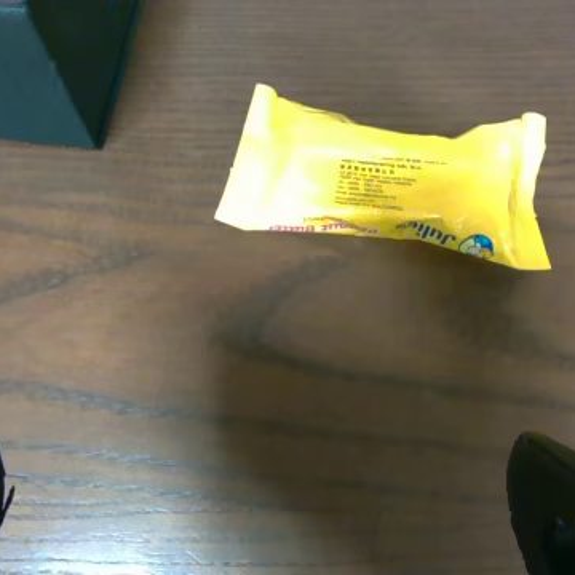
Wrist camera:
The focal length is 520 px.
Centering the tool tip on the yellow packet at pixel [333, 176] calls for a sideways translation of 33 mm right.
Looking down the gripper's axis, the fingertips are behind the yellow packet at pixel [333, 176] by 131 mm.
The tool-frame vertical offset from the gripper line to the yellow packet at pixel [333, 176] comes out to 26 mm up.
